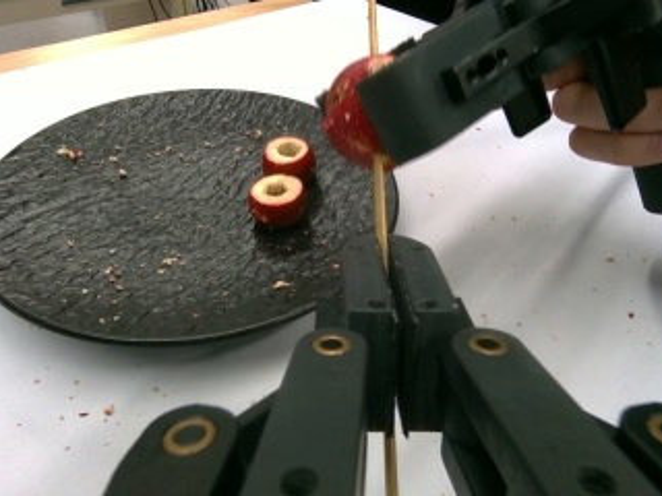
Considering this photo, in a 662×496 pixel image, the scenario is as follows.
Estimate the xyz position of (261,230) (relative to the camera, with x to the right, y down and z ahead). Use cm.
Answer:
(-3.5, -0.9, 23.0)

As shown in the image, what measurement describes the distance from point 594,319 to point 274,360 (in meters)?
0.155

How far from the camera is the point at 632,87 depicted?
143mm

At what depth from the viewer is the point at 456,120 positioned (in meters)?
0.115

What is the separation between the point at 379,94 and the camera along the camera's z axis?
113mm

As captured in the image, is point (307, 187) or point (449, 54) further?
point (307, 187)

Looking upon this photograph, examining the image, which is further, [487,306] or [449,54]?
[487,306]

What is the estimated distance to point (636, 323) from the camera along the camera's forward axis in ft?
0.702

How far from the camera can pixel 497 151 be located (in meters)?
0.323

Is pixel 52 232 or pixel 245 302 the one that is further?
pixel 52 232

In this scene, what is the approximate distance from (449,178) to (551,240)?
0.075 meters

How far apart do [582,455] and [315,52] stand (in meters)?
0.438

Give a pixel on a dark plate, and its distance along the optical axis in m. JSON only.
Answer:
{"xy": [108, 249], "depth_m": 0.209}

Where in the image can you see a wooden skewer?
(379,197)

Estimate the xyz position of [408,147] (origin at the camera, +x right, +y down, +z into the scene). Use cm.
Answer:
(2.0, -2.6, 11.6)

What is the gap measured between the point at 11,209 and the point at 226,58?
0.826ft

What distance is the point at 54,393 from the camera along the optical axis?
6.68 inches

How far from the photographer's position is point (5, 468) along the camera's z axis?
151 mm

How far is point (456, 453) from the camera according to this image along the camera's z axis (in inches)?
2.82
